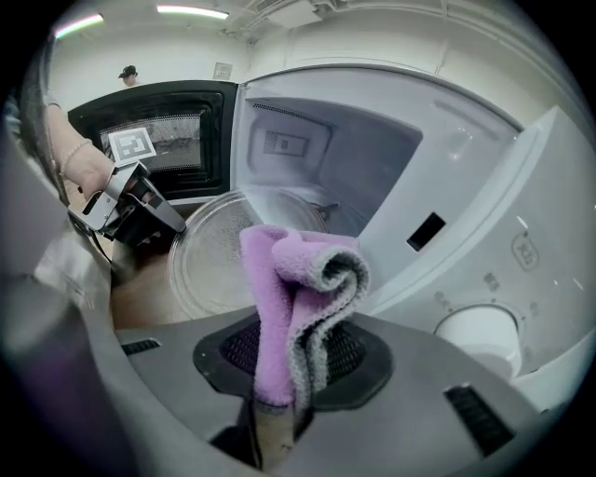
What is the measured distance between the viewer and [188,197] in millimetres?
268

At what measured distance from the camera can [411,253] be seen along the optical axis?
0.072 metres

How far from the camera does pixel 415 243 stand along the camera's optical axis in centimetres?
6.8

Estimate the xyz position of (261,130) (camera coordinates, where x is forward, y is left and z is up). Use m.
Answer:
(0.265, 0.083, 0.237)

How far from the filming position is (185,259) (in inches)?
7.62

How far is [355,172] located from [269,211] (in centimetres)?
25.8

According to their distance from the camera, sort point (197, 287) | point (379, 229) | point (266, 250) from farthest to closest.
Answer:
point (197, 287), point (266, 250), point (379, 229)

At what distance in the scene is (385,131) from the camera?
0.211m

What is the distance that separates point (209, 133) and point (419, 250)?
346 mm

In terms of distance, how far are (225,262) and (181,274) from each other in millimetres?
75

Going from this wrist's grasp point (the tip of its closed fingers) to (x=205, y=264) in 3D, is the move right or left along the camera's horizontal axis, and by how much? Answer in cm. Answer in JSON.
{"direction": "left", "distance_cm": 14.5}

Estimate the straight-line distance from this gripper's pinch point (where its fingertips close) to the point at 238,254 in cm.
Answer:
15.5

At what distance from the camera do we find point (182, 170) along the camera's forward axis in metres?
0.229

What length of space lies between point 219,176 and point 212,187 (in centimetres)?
3.1

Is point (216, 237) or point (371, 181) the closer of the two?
point (216, 237)

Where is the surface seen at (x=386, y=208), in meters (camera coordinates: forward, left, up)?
(0.078, -0.054, 0.018)

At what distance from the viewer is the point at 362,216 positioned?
1.166 feet

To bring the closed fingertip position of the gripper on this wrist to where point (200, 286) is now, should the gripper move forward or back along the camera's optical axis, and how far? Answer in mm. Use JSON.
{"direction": "forward", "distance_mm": 76}

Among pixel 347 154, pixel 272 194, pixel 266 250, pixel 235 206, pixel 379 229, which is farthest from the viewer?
pixel 347 154

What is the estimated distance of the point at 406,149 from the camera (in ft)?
0.657

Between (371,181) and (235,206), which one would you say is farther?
(371,181)

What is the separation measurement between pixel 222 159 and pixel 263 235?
0.246 metres

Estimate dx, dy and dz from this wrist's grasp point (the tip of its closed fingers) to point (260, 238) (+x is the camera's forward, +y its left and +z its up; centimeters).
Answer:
(0.6, 2.4, 5.2)

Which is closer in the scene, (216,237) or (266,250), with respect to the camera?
(266,250)

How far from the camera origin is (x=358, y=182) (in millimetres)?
348

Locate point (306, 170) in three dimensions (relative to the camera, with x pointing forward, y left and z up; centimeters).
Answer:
(40.7, -2.5, 20.2)

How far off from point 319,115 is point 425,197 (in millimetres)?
346
